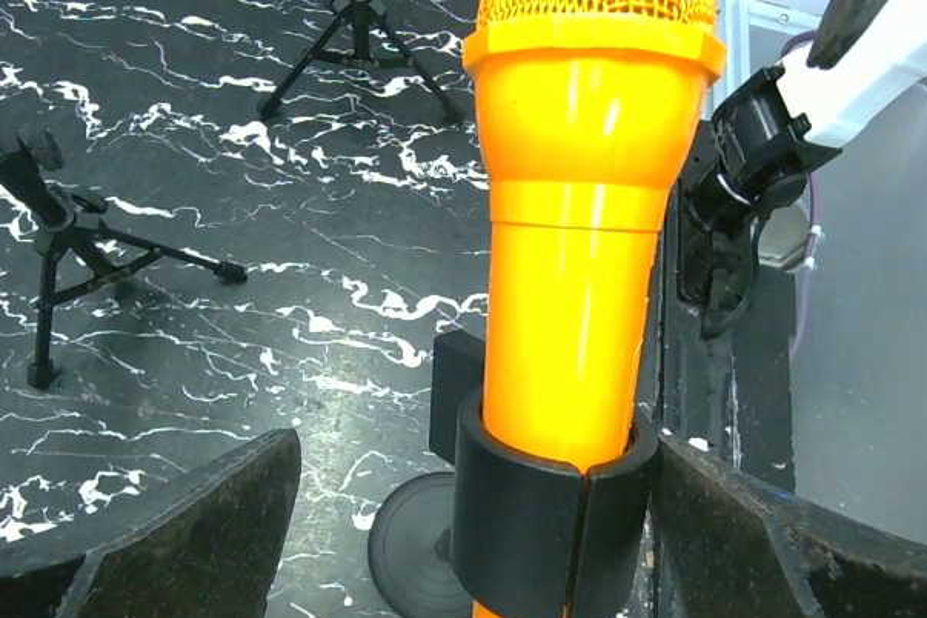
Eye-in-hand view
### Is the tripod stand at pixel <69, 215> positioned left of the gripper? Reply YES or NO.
YES

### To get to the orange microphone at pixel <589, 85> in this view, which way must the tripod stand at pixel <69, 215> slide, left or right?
Right

